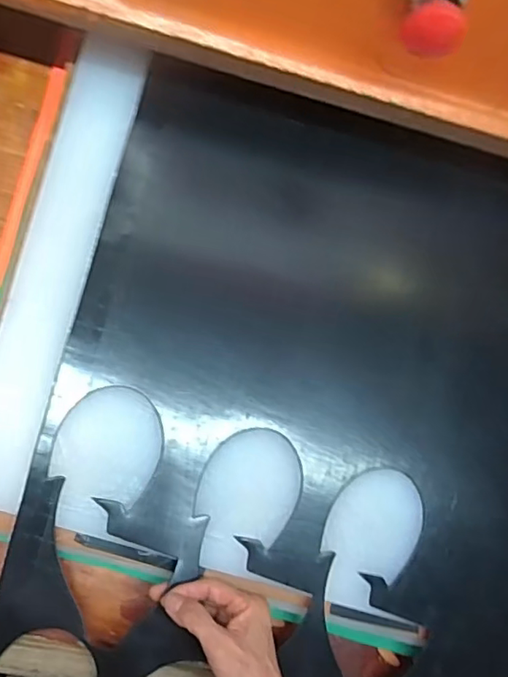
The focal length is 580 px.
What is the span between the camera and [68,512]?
46.7 centimetres

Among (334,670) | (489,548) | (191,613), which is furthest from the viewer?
(489,548)

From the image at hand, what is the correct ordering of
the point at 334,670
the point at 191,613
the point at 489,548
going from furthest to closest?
the point at 489,548
the point at 334,670
the point at 191,613

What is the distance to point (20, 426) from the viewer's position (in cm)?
47.2

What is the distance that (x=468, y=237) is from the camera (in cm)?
58.0

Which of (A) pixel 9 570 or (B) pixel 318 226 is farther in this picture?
(B) pixel 318 226

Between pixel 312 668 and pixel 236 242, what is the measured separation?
1.297 feet

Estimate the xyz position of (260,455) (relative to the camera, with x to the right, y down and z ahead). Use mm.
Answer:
(6, 106, 513)

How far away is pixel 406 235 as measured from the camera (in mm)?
577

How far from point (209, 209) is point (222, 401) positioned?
0.171 meters

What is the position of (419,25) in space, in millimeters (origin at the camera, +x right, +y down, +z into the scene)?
(97, -183, 419)

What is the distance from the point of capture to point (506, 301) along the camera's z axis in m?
0.600

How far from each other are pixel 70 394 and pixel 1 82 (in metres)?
0.298

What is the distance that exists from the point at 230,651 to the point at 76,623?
0.142 metres

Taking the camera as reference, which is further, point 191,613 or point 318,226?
point 318,226

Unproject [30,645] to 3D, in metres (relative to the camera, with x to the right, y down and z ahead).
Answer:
(-0.199, 0.272, 0.452)

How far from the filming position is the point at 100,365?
0.497m

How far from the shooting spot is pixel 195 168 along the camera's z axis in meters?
0.549

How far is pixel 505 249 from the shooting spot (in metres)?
0.592

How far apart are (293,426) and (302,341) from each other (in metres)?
0.081

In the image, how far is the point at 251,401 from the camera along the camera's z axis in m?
0.520

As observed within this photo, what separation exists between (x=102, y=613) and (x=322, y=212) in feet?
1.395

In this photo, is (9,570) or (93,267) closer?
(9,570)
